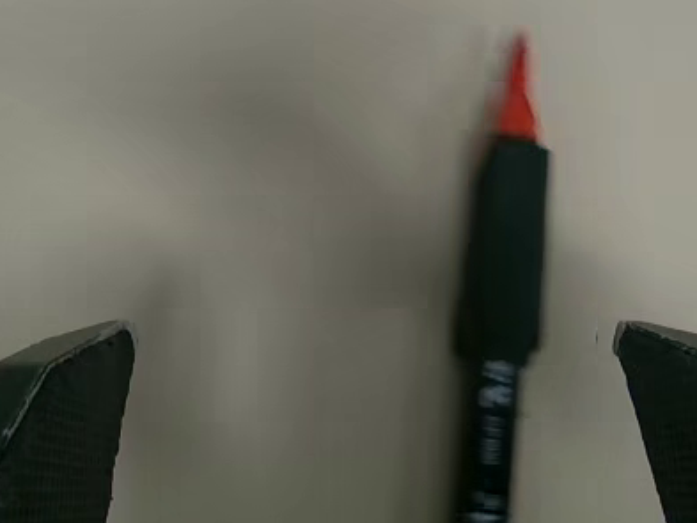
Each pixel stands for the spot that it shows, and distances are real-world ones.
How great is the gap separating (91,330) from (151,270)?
39mm

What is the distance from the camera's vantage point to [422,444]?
0.417 feet

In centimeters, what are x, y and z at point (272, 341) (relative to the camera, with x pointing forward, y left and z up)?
(13.0, 1.4, -1.5)

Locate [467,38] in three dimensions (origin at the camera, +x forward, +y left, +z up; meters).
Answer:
(0.160, -0.027, 0.050)

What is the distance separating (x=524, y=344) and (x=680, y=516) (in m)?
0.04

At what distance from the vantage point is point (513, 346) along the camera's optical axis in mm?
126

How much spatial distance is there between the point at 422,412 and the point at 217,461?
0.127 feet

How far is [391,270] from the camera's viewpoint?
13.9 centimetres

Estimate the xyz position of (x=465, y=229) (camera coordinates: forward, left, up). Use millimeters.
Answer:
(144, -24, 6)

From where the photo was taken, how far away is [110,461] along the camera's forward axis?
0.289 feet

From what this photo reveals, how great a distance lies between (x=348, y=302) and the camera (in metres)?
0.14

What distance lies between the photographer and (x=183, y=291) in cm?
13.0

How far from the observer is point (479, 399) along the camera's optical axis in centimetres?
12.3

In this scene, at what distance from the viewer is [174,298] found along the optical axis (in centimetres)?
12.9

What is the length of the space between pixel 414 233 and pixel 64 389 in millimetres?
83

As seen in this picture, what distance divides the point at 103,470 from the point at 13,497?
0.95 inches

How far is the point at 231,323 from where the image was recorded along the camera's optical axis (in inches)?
5.10

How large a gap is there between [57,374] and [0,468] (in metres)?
0.01
